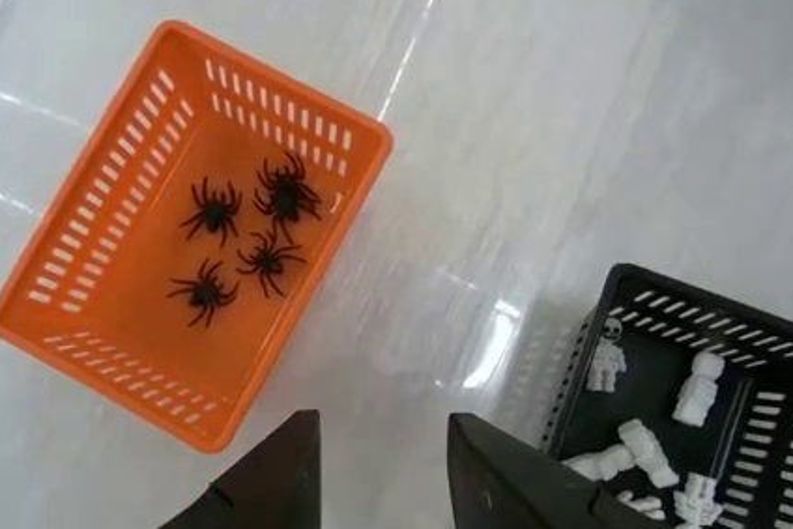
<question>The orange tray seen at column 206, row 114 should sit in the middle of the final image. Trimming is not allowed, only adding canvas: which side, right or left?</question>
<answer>left</answer>
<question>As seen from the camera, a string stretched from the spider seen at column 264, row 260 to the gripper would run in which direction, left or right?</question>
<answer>right</answer>
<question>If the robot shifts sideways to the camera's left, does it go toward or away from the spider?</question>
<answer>toward</answer>
